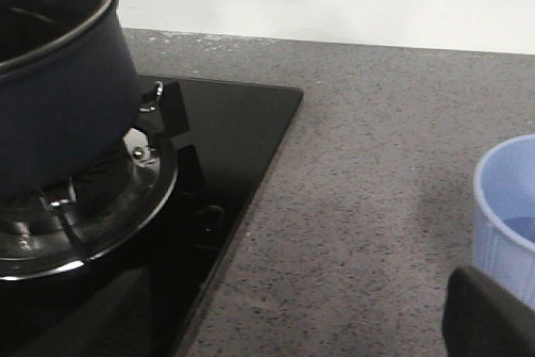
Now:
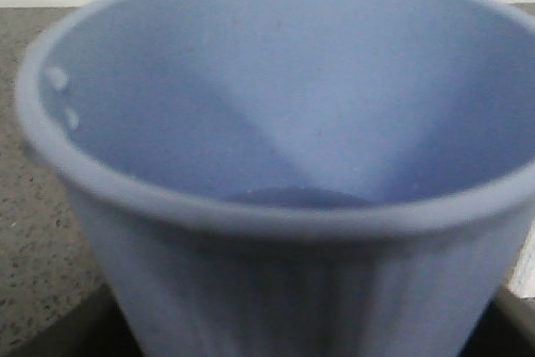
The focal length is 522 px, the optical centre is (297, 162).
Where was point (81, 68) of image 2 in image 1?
[483, 176]
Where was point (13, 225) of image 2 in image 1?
[372, 197]
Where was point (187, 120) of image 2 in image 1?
[506, 188]
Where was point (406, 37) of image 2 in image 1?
out of view
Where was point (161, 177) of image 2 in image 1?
[491, 208]
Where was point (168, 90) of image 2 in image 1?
[503, 177]
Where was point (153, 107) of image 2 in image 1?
[496, 184]
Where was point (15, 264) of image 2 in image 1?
[378, 219]
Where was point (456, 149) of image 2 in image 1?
out of view
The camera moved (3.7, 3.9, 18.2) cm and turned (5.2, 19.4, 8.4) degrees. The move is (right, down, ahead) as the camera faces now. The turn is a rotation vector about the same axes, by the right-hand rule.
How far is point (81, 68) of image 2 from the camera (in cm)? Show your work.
Match in image 1: (483, 176)
Lens distortion: small
With the camera's turn undone = (483, 176) rotated by (-5.2, -19.4, -8.4) degrees = (303, 208)
Disparity in x = 303 - 81 = 222 px
Pixels from centre = 303 - 297 = 6 px
Depth = (focal length * move right - pixels from centre * move ahead) / disparity = (522 * 3.7 - 6 * 18.2) / 222 = (1931.4 - 109.2) / 222 = 1822.2 / 222 = 8.2 cm
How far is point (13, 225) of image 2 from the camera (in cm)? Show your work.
Match in image 1: (372, 197)
Lens distortion: small
With the camera's turn undone = (372, 197) rotated by (-5.2, -19.4, -8.4) degrees = (202, 247)
Disparity in x = 202 - 13 = 189 px
Pixels from centre = 202 - 297 = -95 px
Depth = (focal length * move right - pixels from centre * move ahead) / disparity = (522 * 3.7 - (-95) * 18.2) / 189 = (1931.4 - (-1729)) / 189 = 3660.4 / 189 = 19.4 cm
